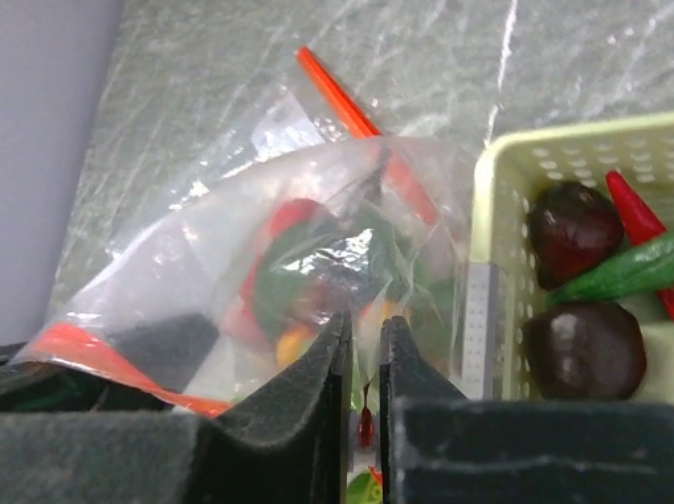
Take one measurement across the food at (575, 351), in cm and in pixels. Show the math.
Actual size: about 5.4 cm
Edge pixels: (528, 353), (644, 349)
Size in the image = sqrt((644 - 528)^2 + (353 - 349)^2) = 116 px
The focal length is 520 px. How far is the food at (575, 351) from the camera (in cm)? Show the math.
Depth = focal length * actual size / size in the image = 520 * 5.4 / 116 = 24.2 cm
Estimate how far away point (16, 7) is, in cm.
56.5
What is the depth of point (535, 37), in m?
0.349
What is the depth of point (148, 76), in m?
0.572
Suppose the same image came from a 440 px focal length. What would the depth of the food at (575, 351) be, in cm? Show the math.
Depth = focal length * actual size / size in the image = 440 * 5.4 / 116 = 20.5 cm
